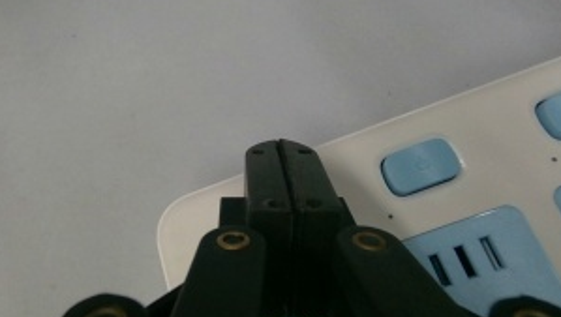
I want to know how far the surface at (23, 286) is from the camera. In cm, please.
About 14.2 cm.
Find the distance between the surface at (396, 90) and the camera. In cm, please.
Looks like 14.8 cm.
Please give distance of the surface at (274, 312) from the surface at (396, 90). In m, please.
Just about 0.096 m.
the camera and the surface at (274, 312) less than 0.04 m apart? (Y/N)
N
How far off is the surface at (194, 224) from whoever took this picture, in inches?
It's roughly 4.4 in from the lens.
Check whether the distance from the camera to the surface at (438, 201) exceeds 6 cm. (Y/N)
Y
